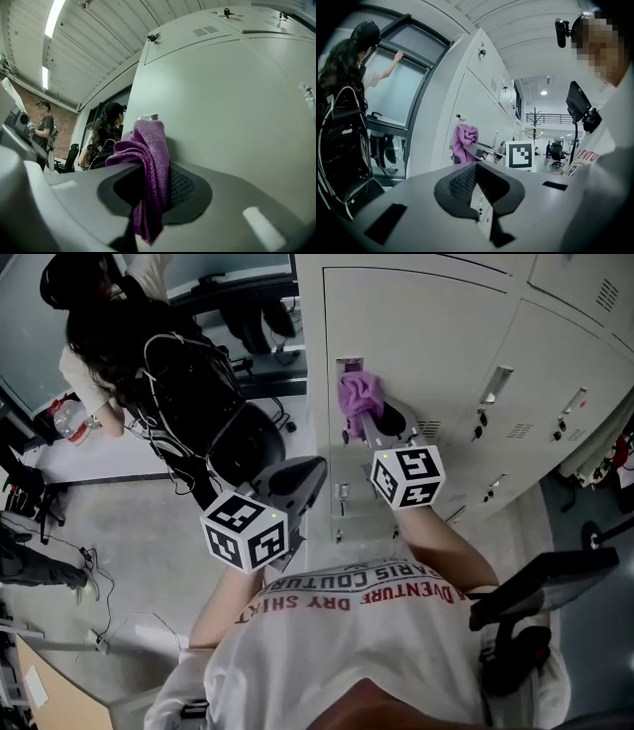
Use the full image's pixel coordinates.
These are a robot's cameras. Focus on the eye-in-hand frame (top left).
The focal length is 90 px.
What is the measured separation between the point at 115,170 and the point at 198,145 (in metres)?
0.095

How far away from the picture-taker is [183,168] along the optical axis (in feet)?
0.263

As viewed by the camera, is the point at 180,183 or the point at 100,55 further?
the point at 100,55

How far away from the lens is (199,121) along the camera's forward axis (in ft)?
0.353

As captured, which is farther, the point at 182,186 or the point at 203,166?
the point at 203,166

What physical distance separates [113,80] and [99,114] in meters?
1.390

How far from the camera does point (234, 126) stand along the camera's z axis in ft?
0.275

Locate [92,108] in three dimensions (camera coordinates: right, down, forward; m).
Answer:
(-2.661, -0.656, 2.989)

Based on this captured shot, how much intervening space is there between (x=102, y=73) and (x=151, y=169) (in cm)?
262.5

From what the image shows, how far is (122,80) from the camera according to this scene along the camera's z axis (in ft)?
5.676

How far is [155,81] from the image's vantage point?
17.4cm

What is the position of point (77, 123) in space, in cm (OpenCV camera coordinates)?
(-327.8, -0.1, 280.7)

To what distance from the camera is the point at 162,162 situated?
0.085 metres

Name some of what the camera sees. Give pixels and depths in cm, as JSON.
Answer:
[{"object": "cloth", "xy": [148, 161], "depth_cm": 8.5}, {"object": "door", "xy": [233, 103], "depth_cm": 8.9}]

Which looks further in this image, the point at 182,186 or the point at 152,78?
the point at 152,78

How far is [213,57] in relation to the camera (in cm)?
11.9

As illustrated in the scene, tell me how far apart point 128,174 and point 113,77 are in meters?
2.283

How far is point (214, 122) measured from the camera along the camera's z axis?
97 mm
